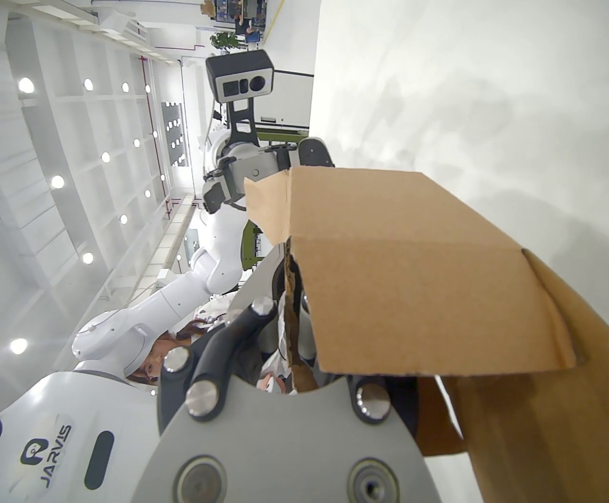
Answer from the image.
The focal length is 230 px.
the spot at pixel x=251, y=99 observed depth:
272 mm
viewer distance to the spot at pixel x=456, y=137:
187 mm
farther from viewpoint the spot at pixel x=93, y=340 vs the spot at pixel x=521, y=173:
The spot at pixel x=93, y=340
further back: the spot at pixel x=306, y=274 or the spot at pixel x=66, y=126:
The spot at pixel x=66, y=126
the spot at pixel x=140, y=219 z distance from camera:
5437 mm
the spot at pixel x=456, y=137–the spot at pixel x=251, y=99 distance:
227 mm
